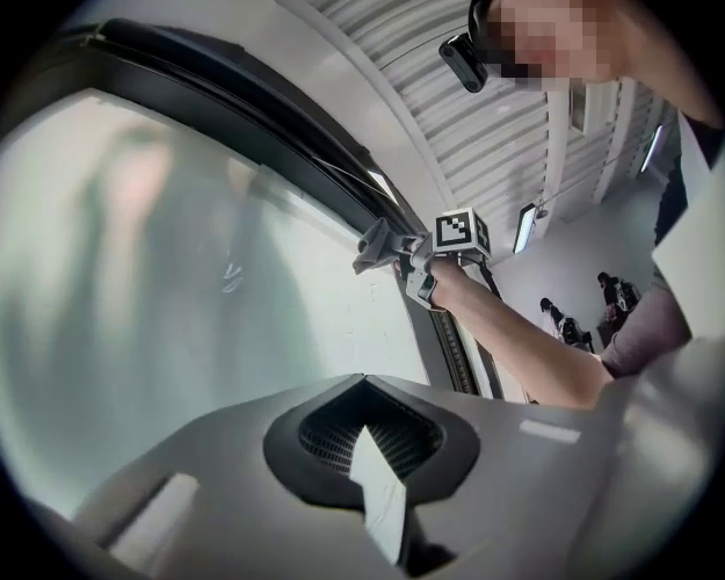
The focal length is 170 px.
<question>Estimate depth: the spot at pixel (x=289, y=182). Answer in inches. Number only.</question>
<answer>11.5</answer>
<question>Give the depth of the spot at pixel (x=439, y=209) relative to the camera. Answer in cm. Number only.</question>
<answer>168.0</answer>
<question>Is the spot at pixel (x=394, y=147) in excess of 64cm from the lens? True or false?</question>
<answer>True</answer>
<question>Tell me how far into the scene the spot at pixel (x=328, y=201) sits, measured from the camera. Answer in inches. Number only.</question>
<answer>13.8</answer>
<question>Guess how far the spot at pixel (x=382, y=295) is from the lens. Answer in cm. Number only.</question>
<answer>39.6</answer>
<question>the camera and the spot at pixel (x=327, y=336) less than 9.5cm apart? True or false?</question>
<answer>False</answer>
